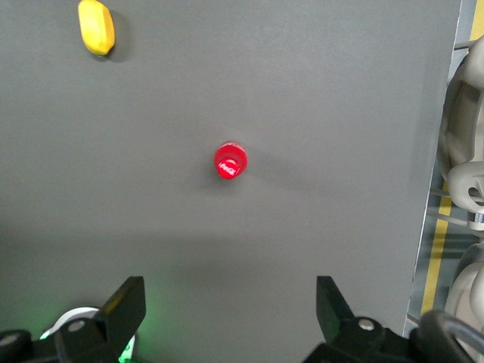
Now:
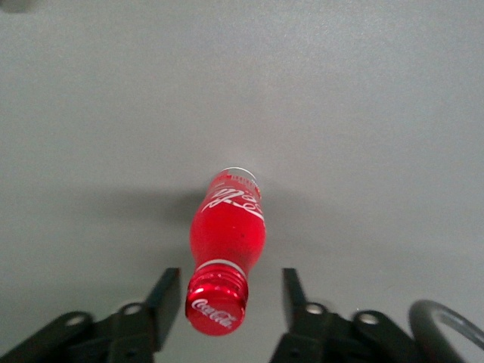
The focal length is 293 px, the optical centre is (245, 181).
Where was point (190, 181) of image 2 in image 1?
[208, 148]
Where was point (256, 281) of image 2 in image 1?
[246, 206]
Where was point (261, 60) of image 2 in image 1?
[244, 82]
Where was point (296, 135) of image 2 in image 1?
[265, 121]
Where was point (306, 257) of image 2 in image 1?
[274, 191]
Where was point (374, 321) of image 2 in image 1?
on the gripper
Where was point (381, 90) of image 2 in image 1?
[308, 95]
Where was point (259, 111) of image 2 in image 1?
[244, 108]
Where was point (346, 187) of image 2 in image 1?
[294, 149]
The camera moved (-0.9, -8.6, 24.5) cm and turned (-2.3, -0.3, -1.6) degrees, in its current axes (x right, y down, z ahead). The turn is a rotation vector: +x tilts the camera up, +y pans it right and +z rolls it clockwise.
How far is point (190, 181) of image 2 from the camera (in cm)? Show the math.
Match in image 1: (208, 148)
Lens distortion: small
With the camera's turn undone = (208, 148) rotated by (2.3, 0.3, 1.6) degrees = (210, 135)
Disparity in y = 135 - 181 = -46 px
Pixels from centre = 135 - 181 = -46 px
Depth = (focal length * move down - pixels from centre * move ahead) / disparity = (293 * (-8.6) - (-46) * 24.5) / (-46) = (-2519.8 - (-1127)) / (-46) = -1392.8 / (-46) = 30.3 cm
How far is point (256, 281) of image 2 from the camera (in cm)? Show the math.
Match in image 1: (246, 206)
Lens distortion: small
With the camera's turn undone = (246, 206) rotated by (2.3, 0.3, 1.6) degrees = (247, 194)
Disparity in y = 194 - 281 = -87 px
Pixels from centre = 194 - 181 = 13 px
Depth = (focal length * move down - pixels from centre * move ahead) / disparity = (293 * (-8.6) - 13 * 24.5) / (-87) = (-2519.8 - 318.5) / (-87) = -2838.3 / (-87) = 32.6 cm
